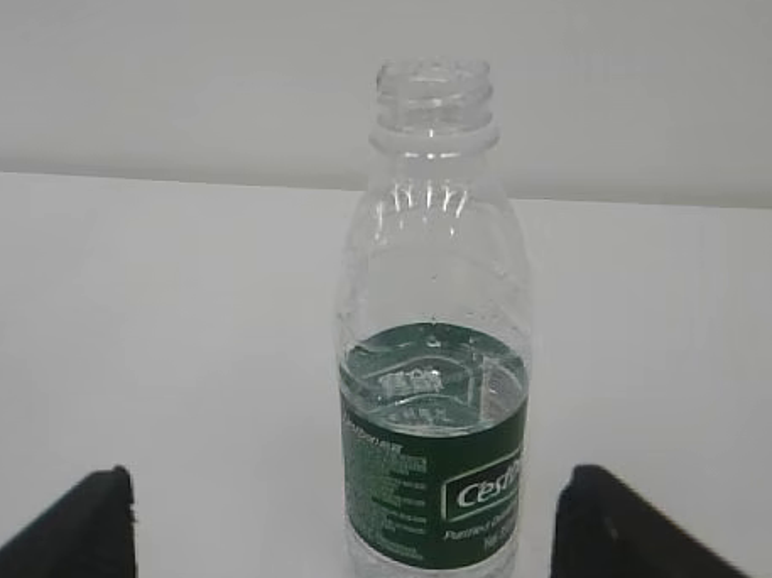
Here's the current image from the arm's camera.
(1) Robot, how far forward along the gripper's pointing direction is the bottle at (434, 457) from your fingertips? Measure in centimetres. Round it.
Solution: about 11cm
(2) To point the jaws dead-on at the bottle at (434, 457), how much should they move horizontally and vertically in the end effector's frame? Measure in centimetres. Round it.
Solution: 3cm right; 7cm down
